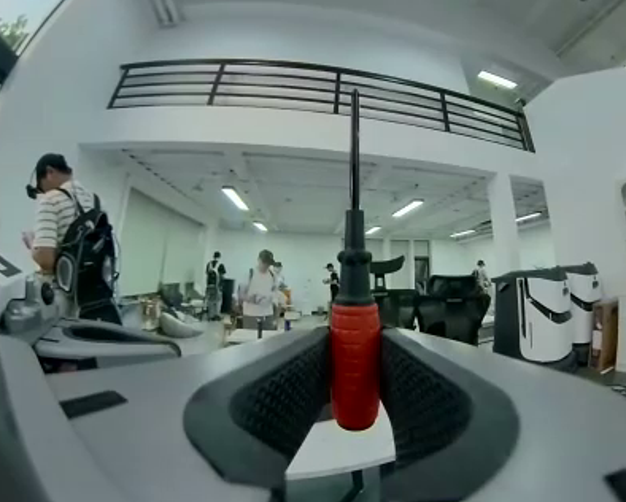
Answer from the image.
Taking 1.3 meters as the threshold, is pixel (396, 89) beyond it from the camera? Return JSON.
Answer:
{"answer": true}
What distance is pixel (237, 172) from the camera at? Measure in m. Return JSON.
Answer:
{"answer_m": 3.332}
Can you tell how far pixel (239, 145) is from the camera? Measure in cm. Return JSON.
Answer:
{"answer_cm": 234.9}
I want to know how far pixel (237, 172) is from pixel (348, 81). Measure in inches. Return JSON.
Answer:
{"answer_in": 78.0}
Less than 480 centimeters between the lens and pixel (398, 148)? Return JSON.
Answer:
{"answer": true}
